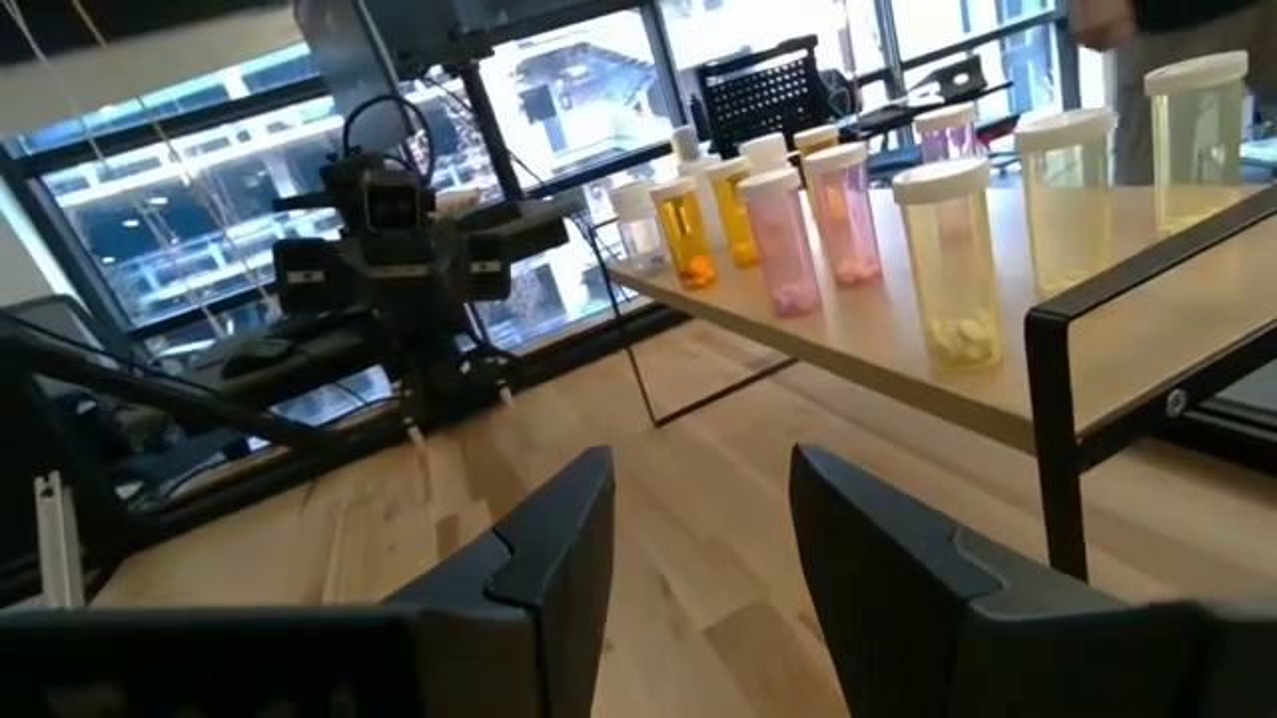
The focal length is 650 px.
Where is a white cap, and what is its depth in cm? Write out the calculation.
Pixel: (946, 180)
Edge pixels: (895, 190), (989, 172)
Size in the image = √((989 − 895)² + (190 − 172)²) = 96 px
Physical size ≈ 2.7 cm
Depth = focal length × physical size / size in the image = 650 × 2.7 / 96 = 18.3 cm
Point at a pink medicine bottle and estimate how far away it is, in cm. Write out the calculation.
Pixel: (769, 190)
Edge pixels: (766, 174), (801, 314)
Size in the image = √((801 − 766)² + (314 − 174)²) = 144 px
Physical size ≈ 6.4 cm
Depth = focal length × physical size / size in the image = 650 × 6.4 / 144 = 28.9 cm
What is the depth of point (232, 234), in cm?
328.2
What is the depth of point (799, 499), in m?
0.100
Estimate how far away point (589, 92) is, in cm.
343.8
